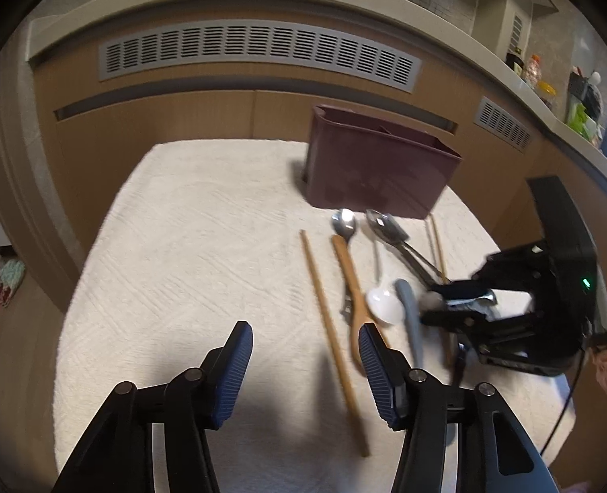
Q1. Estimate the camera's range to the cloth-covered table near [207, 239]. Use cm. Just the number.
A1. 22.3

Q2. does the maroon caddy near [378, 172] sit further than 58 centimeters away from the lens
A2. no

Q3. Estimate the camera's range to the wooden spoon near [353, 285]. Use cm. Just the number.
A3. 20.5

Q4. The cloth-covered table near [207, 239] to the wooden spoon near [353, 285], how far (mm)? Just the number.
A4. 141

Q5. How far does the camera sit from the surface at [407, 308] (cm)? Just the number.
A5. 19.8

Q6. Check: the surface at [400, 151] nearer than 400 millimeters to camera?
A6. yes

